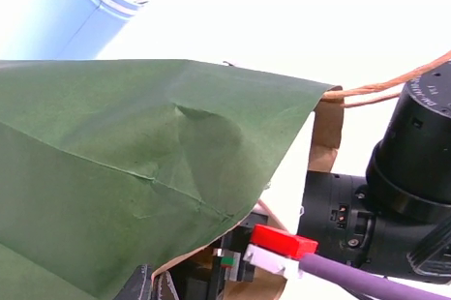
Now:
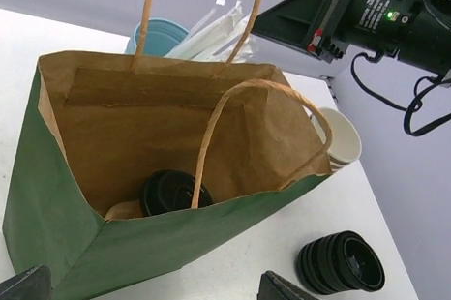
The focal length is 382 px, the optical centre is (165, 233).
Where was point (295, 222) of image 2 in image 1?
hidden
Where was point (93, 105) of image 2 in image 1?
out of view
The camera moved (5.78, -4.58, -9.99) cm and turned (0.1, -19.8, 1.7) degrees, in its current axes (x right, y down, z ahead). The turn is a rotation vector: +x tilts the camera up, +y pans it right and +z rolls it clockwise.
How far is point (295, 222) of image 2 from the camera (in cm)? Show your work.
In image 1: hidden, so can't triangulate
Depth ~ 66.7 cm
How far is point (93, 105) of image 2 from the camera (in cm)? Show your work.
In image 1: out of view, so can't triangulate
Depth ~ 29.3 cm
